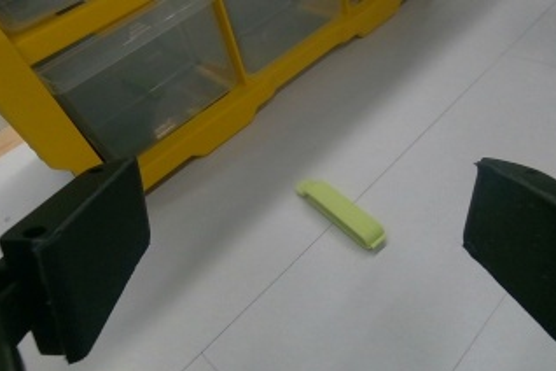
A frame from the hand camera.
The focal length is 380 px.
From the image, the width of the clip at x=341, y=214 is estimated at 1.6 cm.
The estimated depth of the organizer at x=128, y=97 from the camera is 23.6 cm.
